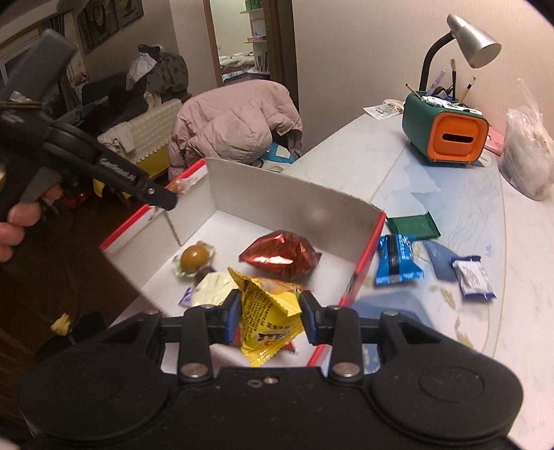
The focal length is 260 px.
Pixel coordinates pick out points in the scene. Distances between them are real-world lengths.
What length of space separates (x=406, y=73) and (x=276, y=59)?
193.7cm

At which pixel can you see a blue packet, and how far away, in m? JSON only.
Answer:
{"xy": [398, 260], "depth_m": 0.309}

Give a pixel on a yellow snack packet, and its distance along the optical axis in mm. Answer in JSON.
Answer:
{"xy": [267, 318], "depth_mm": 132}

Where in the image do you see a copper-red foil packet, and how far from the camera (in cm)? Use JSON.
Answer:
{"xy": [282, 256], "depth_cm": 30.9}

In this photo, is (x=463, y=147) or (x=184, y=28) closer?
(x=463, y=147)

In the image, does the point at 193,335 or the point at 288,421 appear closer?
the point at 288,421

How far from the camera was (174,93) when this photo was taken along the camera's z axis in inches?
61.38

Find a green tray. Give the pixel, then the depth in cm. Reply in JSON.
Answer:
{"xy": [414, 225], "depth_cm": 37.2}

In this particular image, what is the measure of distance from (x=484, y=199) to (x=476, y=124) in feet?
0.578

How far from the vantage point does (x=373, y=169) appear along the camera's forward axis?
1.641 feet

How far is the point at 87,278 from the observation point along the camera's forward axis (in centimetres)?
124.2

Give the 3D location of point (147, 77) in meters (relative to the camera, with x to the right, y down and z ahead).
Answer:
(-0.887, -1.126, 1.422)

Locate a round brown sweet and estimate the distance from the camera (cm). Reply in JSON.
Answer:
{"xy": [196, 260], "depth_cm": 34.4}

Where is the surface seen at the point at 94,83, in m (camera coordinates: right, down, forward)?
(-2.395, -2.059, 2.387)

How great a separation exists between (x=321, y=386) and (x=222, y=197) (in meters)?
0.387

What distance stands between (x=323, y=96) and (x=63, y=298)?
1838mm

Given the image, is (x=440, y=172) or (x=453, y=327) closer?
(x=453, y=327)

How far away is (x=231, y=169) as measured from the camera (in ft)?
1.191

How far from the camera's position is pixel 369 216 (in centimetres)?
28.2

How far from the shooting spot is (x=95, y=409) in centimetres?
3.5

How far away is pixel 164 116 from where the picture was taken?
4.953 ft

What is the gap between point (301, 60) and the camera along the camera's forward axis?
3.326ft

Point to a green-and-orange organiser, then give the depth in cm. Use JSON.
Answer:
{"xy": [447, 135], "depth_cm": 44.5}
